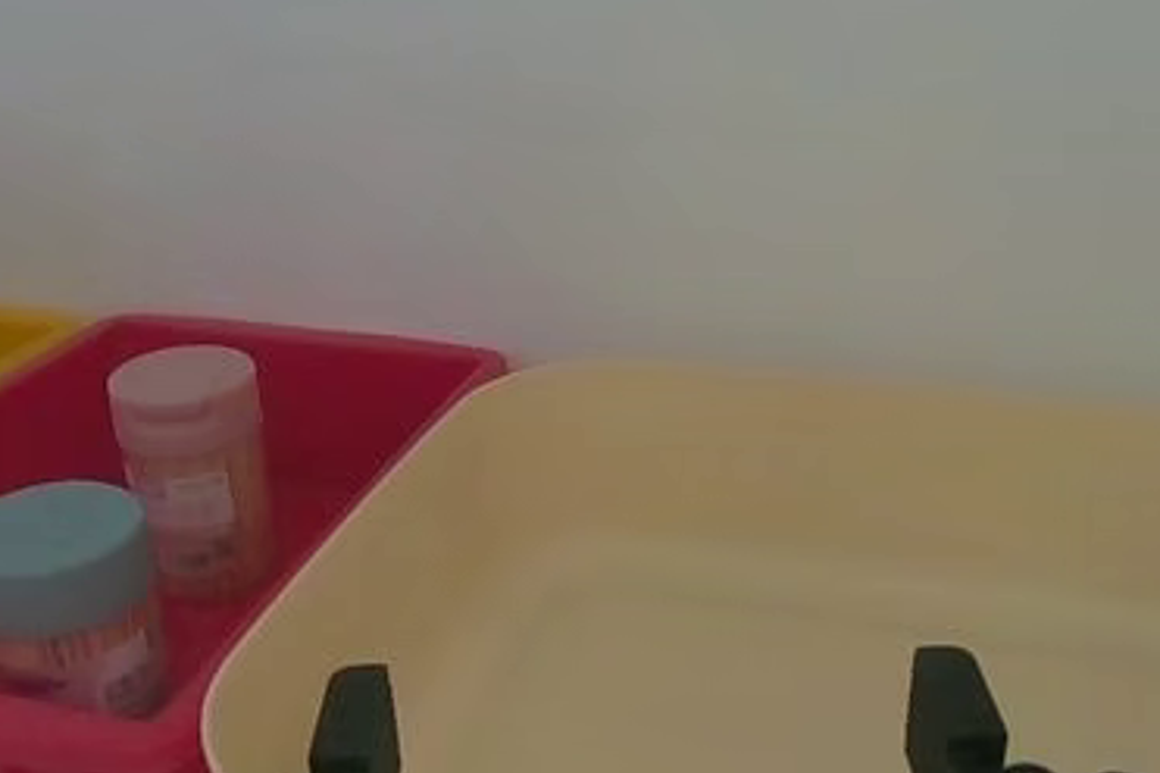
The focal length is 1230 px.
- Please, the length of the pink jar seen at (182, 405) (inches)?
- 3.5in
- How broad is the pink jar seen at (182, 405) (inches)?
- 1.7in
- How far away from the viewer does the pink jar seen at (182, 405) sit (inches)?
- 16.0in
